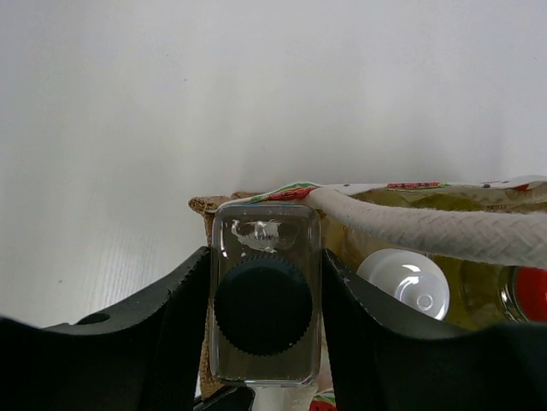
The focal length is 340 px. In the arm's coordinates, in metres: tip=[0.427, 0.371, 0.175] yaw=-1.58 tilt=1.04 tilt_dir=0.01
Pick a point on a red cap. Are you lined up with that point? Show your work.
Red cap: at (531, 286)
Where the gripper would land if lowered vertically: (265, 253)
Offset right in the picture ≈ 0.089 m
Offset up in the picture ≈ -0.011 m
Picture right, in the arm's axes = (cos(yaw), sin(yaw)) = (cos(-1.58), sin(-1.58)) = (-0.009, -1.000)
Picture up, in the arm's axes = (-sin(yaw), cos(yaw)) = (1.000, -0.009)
Move = offset right × picture right + offset up × picture up = 0.089 × (-0.009, -1.000) + (-0.011) × (1.000, -0.009) = (-0.012, -0.089) m
New position = tip + move = (0.427, 0.371) + (-0.012, -0.089) = (0.415, 0.282) m
Distance to move = √((-0.012)² + (-0.089)²) = 0.090 m
Lined up (within 0.02 m)? 0.090 ≥ 0.02, so no
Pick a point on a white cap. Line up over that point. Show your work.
White cap: at (405, 274)
Where the gripper would land if lowered vertically: (265, 253)
Offset right in the picture ≈ 0.048 m
Offset up in the picture ≈ -0.008 m
Picture right, in the arm's axes = (cos(yaw), sin(yaw)) = (cos(-1.58), sin(-1.58)) = (-0.009, -1.000)
Picture up, in the arm's axes = (-sin(yaw), cos(yaw)) = (1.000, -0.009)
Move = offset right × picture right + offset up × picture up = 0.048 × (-0.009, -1.000) + (-0.008) × (1.000, -0.009) = (-0.008, -0.048) m
New position = tip + move = (0.427, 0.371) + (-0.008, -0.048) = (0.419, 0.323) m
Distance to move = √((-0.008)² + (-0.048)²) = 0.049 m
Lined up already (within 0.02 m)? 0.049 ≥ 0.02, so no
